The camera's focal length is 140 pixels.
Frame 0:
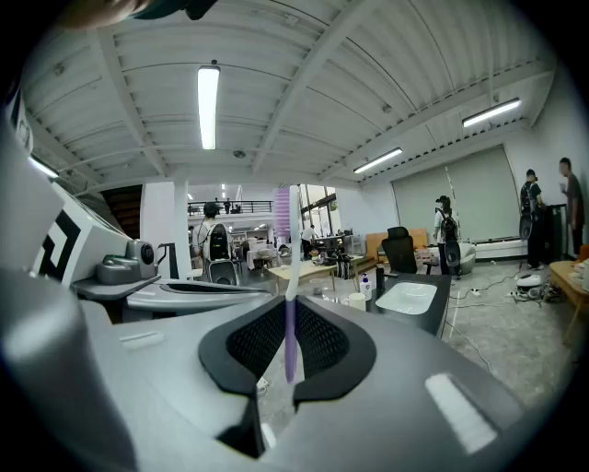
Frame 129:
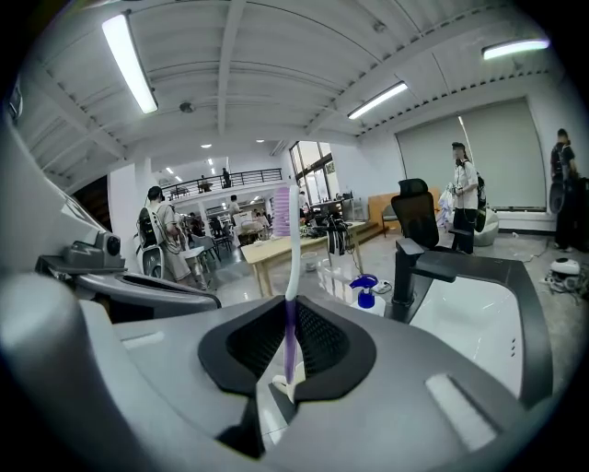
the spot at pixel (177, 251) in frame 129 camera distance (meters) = 1.43
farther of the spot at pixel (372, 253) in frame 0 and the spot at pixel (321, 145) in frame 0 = spot at pixel (372, 253) in frame 0
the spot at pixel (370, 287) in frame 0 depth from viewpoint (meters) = 0.74
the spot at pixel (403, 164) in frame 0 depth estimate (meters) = 3.28
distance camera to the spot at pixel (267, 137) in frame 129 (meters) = 2.57
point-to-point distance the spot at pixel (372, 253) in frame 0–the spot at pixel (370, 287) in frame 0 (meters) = 4.38
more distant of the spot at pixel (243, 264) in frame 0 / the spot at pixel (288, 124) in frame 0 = spot at pixel (243, 264) in frame 0
